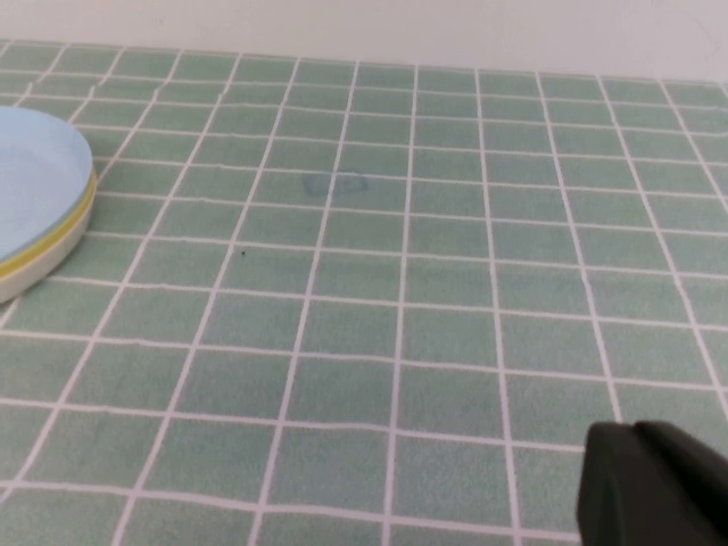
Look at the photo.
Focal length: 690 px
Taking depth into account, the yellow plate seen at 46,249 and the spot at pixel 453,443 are 217 mm apart.
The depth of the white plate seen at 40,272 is 348 mm.
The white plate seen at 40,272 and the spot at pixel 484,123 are 314 mm apart.
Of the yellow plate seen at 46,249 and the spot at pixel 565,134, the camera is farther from the spot at pixel 565,134.
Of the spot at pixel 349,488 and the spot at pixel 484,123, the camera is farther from the spot at pixel 484,123.
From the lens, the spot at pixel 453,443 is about 292 mm away.
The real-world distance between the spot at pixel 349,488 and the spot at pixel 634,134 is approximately 351 mm.
